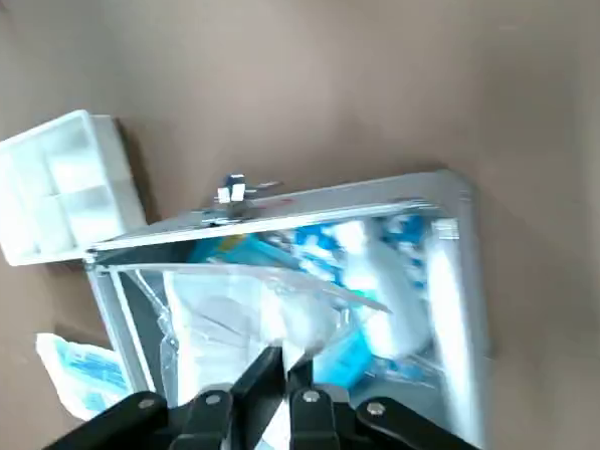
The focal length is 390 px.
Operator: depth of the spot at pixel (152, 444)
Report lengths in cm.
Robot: 9.4 cm
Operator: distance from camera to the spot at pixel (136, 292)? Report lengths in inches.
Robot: 11.8 in
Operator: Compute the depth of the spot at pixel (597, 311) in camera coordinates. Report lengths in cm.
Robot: 25.1 cm
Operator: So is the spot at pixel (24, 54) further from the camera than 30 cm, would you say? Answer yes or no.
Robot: yes
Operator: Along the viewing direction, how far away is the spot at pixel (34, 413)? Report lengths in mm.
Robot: 654 mm
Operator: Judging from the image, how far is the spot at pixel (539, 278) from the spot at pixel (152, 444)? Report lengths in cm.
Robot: 26.1 cm
